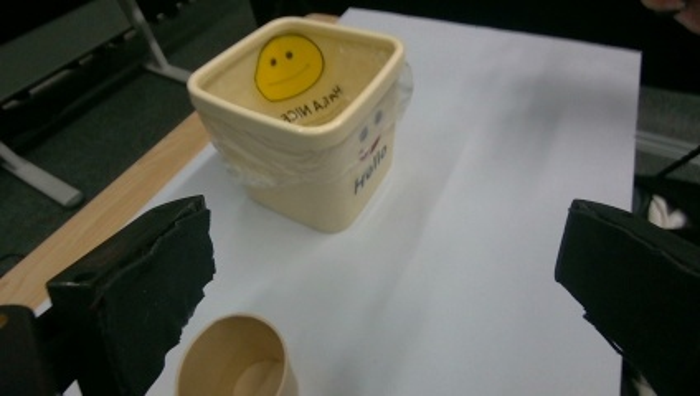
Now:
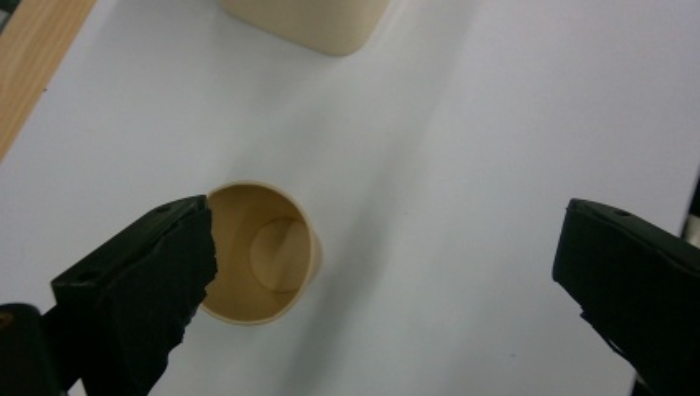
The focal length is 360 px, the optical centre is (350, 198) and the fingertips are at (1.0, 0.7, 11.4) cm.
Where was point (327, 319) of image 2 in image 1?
out of view
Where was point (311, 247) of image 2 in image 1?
[287, 373]
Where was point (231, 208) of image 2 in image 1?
[225, 344]
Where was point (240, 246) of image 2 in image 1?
[226, 382]
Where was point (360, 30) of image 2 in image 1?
[347, 215]
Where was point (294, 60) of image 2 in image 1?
[296, 236]
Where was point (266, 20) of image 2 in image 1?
[280, 206]
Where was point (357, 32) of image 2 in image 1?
[344, 215]
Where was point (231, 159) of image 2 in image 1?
[234, 306]
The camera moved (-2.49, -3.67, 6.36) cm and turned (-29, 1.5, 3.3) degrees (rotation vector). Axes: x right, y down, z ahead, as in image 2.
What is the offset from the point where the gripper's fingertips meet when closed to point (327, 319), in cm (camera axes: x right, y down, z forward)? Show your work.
Same point in image 1: out of view, so can't triangulate
Estimated depth ≈ 25.8 cm
Right of the camera = (x - centre x) · depth / focal length = (327 - 350) · 25.8 / 360 = -1.6 cm
Down from the camera = (y - centre y) · depth / focal length = (319 - 198) · 25.8 / 360 = 8.7 cm
Offset = (right, down, depth) - fingertips = (-1.6, 8.7, 25.8) - (1.0, 0.7, 11.4) = (-2.6, 8.0, 14.4) cm
If I closed now, would that point be between the fingertips? no
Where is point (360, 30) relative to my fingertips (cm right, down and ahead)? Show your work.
Same point in image 1: (347, 215)
Lens distortion: small
Corrected for the turn = (347, 215) rotated by (29, -1.5, -3.3) degrees = (332, 21)
Disparity in x = 332 - 360 = -28 px
Pixels from centre = 332 - 350 = -18 px
Depth = (focal length · move right - pixels from centre · move ahead) / disparity = (360 · (-2.49) - (-18) · 6.36) / (-28) = (-896.4 - (-114.48)) / (-28) = -781.92 / (-28) = 27.9 cm
Right of the camera = (x - centre x) · depth / focal length = (360 - 350) · 27.9 / 360 = 0.8 cm
Down from the camera = (y - centre y) · depth / focal length = (30 - 198) · 27.9 / 360 = -13.0 cm
Offset = (right, down, depth) - fingertips = (0.8, -13.0, 27.9) - (1.0, 0.7, 11.4) = (-0.2, -13.7, 16.5) cm
If I closed now, would that point be between the fingertips? no
